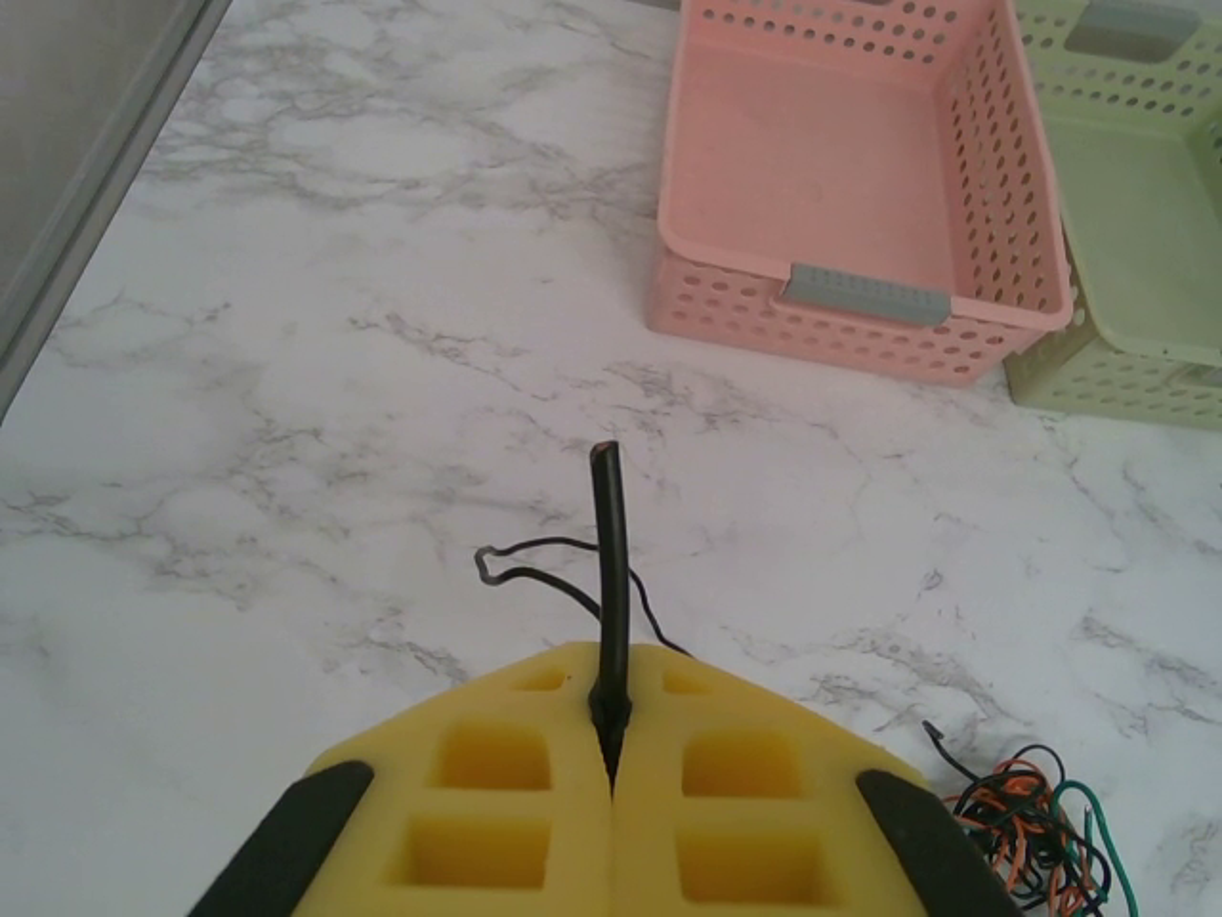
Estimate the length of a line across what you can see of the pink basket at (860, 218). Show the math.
Actual size ≈ 21.9 cm
Opposite edges: (663, 191), (1054, 191)
Apparent size = 1054 - 663 = 391 px
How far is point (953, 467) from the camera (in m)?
0.412
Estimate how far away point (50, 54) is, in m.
0.422
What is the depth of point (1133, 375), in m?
0.390
